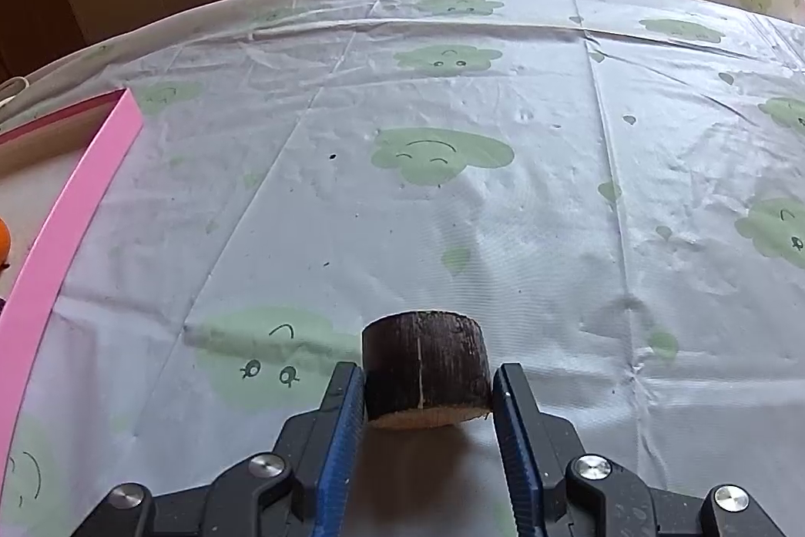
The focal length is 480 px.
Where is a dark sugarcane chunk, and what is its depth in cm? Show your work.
Location: (425, 378)
Endpoints: (364, 372), (491, 366)
Apparent span = √((491 − 364)² + (372 − 366)²) = 127 px
Real span ≈ 3.3 cm
Distance from the camera = focal length × real span / apparent span = 480 × 3.3 / 127 = 12.5 cm
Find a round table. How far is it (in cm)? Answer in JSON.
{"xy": [584, 176], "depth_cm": 20.6}
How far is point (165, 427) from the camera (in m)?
0.14
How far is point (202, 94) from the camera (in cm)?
30.3
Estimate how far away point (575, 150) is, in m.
0.22
